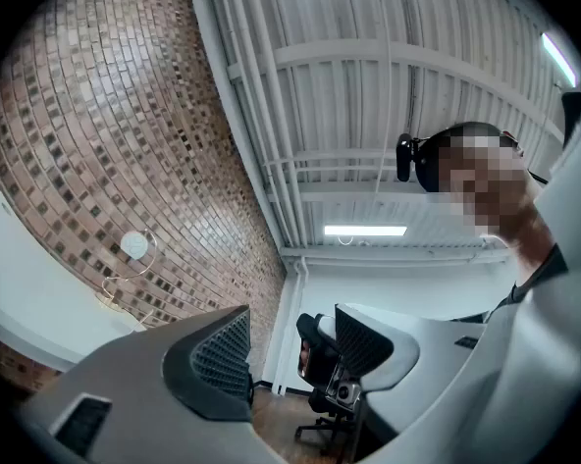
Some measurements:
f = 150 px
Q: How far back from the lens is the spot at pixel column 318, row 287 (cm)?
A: 291.3 centimetres
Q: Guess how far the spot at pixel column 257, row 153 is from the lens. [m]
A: 1.987 metres
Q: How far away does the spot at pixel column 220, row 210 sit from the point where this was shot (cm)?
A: 125.9 centimetres
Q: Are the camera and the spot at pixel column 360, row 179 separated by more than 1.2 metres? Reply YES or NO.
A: YES
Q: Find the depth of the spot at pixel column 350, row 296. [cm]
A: 269.4 centimetres
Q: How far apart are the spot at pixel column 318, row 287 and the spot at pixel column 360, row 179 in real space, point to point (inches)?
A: 86.3 inches
